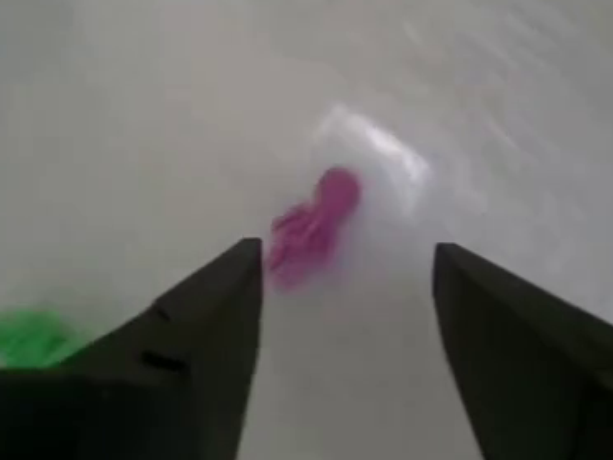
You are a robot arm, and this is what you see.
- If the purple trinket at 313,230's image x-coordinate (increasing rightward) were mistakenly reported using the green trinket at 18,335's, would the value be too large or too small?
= too small
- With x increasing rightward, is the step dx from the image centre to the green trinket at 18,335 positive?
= no
